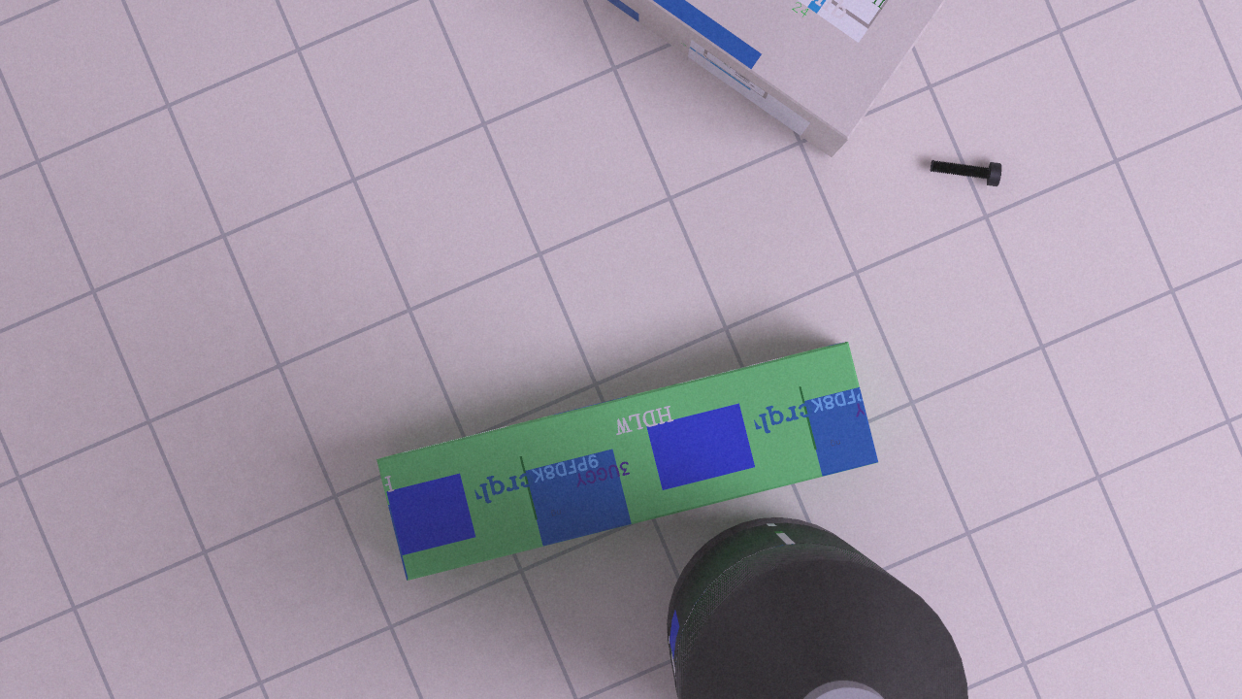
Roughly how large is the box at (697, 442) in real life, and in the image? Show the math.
Real span ~ 18.7 cm
Opposite edges: (392, 519), (863, 401)
Span in pixels = sqrt((863 - 392)**2 + (519 - 401)**2) = 486 px
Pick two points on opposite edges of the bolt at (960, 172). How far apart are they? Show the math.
Real span ~ 2.5 cm
Opposite edges: (937, 172), (1000, 174)
Span in pixels = sqrt((1000 - 937)**2 + (174 - 172)**2) = 63 px
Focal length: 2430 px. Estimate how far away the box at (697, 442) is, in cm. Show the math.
Distance from the camera = focal length * real span / span in pixels = 2430 * 18.7 / 486 = 93.5 cm
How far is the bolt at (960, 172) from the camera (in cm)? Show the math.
Distance from the camera = focal length * real span / span in pixels = 2430 * 2.5 / 63 = 96.4 cm
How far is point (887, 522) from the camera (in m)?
0.976
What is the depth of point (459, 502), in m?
0.939
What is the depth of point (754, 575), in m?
0.753
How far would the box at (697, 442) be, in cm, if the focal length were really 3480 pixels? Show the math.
Distance from the camera = focal length * real span / span in pixels = 3480 * 18.7 / 486 = 133.9 cm
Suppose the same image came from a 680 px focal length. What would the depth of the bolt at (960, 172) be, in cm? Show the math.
Distance from the camera = focal length * real span / span in pixels = 680 * 2.5 / 63 = 27.0 cm
